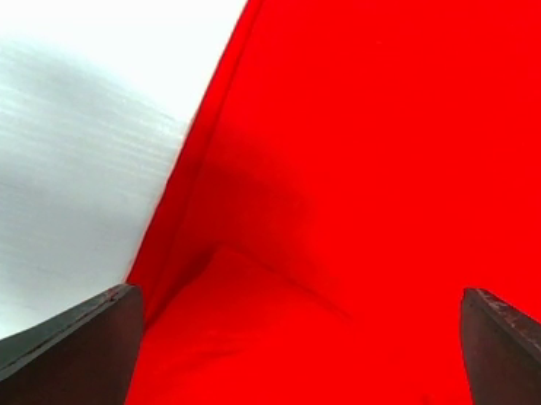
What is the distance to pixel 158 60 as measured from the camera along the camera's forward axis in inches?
8.88

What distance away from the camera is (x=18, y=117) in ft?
0.732

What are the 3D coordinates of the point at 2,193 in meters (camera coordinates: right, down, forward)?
(-0.104, -0.003, 0.232)

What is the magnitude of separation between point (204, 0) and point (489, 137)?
0.472 feet

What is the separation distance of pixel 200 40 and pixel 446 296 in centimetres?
17.9

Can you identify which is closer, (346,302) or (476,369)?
(476,369)

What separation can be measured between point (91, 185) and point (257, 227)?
0.236 ft

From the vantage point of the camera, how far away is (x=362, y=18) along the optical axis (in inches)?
9.28

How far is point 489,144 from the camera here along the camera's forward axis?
0.269 metres

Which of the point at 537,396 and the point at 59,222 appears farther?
the point at 59,222

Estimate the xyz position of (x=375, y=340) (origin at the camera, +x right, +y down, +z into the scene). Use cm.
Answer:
(5.6, 7.3, 29.6)

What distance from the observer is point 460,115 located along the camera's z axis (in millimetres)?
261

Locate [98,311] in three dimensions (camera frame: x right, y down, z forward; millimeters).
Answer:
(-37, 24, 126)

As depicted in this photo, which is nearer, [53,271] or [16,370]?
[16,370]

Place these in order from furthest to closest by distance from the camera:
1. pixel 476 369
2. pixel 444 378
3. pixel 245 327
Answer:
1. pixel 444 378
2. pixel 245 327
3. pixel 476 369

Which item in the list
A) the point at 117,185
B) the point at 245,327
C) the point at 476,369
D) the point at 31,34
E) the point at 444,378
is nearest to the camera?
the point at 476,369

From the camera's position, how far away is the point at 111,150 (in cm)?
23.5

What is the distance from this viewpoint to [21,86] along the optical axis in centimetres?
21.9

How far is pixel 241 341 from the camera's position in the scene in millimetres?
275

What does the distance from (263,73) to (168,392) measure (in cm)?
15.7

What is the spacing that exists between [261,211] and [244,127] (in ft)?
0.128

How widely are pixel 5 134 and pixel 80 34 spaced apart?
4.8 centimetres

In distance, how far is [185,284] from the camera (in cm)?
26.0
